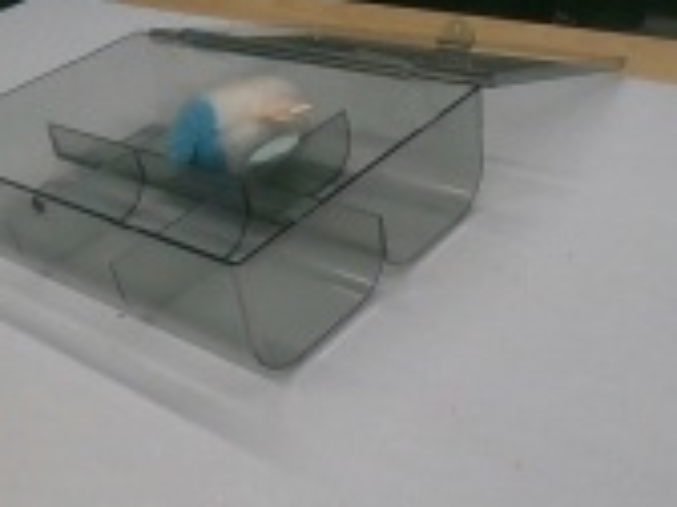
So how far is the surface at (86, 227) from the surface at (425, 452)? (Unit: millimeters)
approx. 125 mm

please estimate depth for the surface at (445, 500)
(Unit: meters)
approx. 0.210 m

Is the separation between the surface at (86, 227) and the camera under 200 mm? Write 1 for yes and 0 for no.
0

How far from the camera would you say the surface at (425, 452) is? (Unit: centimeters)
approx. 22.4 cm

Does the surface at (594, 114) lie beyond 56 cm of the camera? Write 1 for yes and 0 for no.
0

